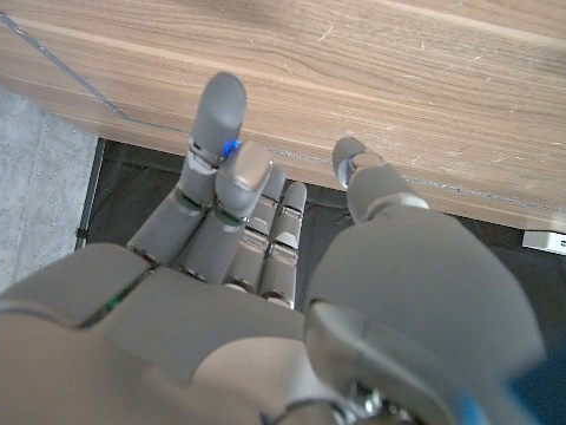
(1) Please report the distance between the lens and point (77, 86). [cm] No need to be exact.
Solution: 38
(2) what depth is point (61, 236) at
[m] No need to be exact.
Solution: 0.67
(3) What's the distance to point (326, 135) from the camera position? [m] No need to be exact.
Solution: 0.40
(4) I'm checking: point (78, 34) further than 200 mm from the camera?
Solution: yes
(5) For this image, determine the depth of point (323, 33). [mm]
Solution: 205
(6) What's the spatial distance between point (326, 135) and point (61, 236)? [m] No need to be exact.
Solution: 0.75
